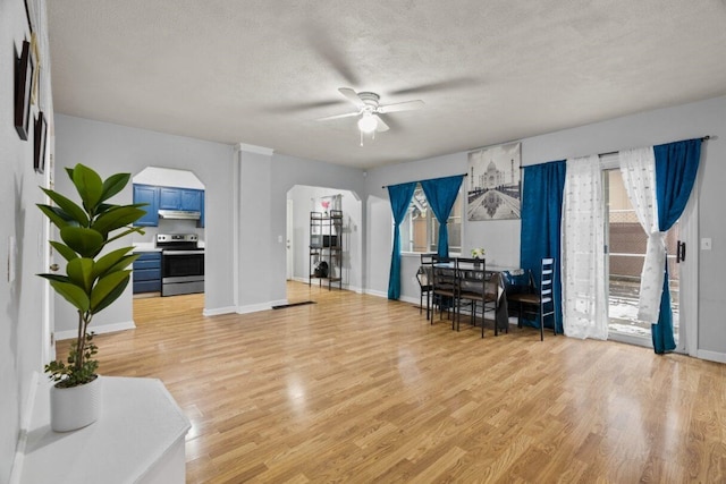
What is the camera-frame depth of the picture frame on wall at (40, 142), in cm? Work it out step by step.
Edges: (40, 111), (39, 172)
Actual size parallel to the image plane ≈ 31.6 cm
Size in pixels = √((40 - 39)² + (172 - 111)²) = 61 px
Focal length ≈ 350 px
Depth = focal length × actual size / size in pixels = 350 × 31.6 / 61 = 181.3 cm
